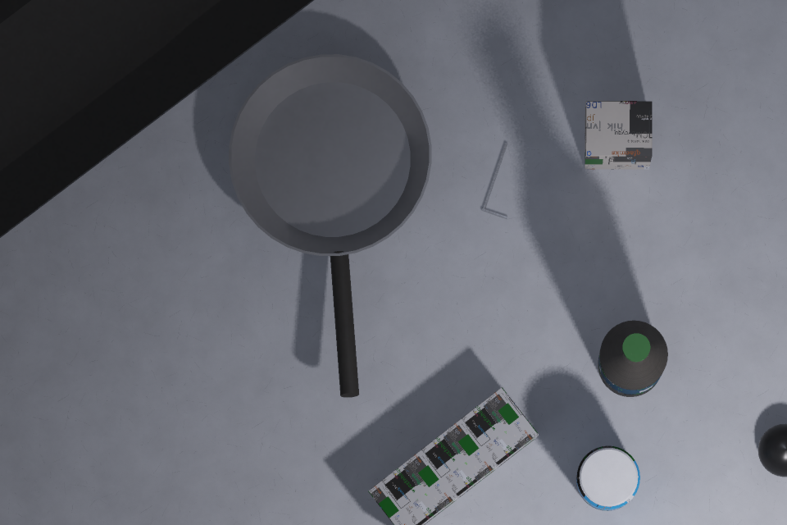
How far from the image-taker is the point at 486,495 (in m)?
3.63

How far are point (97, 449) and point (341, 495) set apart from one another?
0.29 metres

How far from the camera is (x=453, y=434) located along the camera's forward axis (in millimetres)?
3570

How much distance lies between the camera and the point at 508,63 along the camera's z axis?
3.68 metres

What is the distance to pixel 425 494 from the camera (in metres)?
3.56

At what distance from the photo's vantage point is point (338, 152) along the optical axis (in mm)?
3675

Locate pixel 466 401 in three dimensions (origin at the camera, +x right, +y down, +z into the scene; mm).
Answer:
(86, 164, 3643)

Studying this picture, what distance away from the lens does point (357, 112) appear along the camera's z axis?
367.9cm

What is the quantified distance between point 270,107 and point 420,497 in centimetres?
50.3

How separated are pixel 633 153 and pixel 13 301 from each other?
2.497ft

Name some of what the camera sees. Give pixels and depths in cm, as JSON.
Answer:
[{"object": "box", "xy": [618, 134], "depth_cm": 354.4}, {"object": "bottle", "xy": [632, 358], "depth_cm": 333.6}]

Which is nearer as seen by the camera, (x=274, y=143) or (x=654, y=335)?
(x=654, y=335)

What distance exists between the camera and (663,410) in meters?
3.63

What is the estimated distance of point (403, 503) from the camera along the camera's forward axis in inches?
140.38

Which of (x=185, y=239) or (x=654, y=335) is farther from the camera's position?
(x=185, y=239)

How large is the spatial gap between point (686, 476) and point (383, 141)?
1.751ft

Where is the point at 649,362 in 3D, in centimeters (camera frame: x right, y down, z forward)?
(28.3, 11.0, 340.8)
